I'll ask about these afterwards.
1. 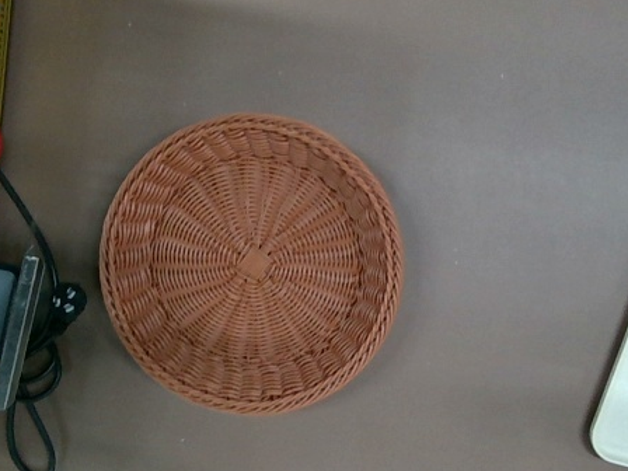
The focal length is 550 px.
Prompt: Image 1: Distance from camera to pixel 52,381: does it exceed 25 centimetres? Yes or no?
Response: Yes.

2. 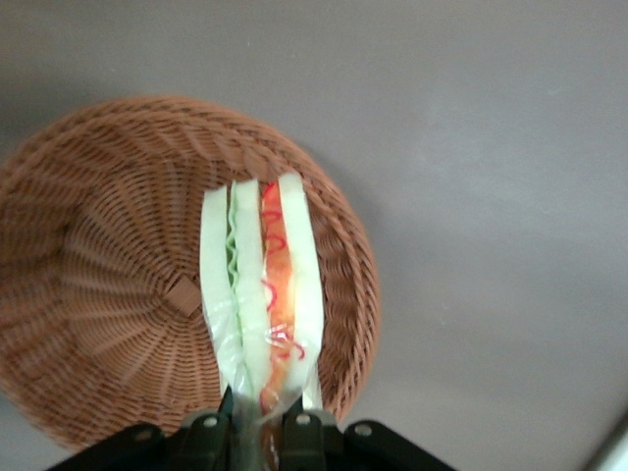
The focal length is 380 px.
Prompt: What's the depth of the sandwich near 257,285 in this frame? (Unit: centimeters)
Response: 13.4

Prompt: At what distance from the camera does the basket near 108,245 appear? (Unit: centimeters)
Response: 28.6

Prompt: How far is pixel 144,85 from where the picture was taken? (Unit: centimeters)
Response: 27.5

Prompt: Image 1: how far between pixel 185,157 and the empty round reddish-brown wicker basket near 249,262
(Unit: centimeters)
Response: 12.0

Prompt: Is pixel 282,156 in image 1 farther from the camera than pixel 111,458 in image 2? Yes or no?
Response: Yes.

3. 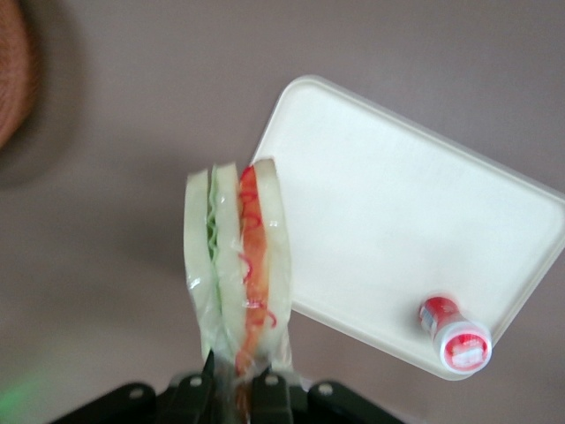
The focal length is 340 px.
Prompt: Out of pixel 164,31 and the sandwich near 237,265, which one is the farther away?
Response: pixel 164,31

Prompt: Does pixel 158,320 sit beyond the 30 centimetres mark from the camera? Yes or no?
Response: Yes.

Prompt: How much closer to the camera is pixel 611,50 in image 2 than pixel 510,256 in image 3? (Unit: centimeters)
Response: 14.8

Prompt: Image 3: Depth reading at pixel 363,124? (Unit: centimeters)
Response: 39.7

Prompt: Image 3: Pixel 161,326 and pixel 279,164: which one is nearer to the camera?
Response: pixel 279,164

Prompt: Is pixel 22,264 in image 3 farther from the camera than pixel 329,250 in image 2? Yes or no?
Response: Yes.

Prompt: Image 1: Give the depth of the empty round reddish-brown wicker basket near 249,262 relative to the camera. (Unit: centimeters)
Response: 54.9

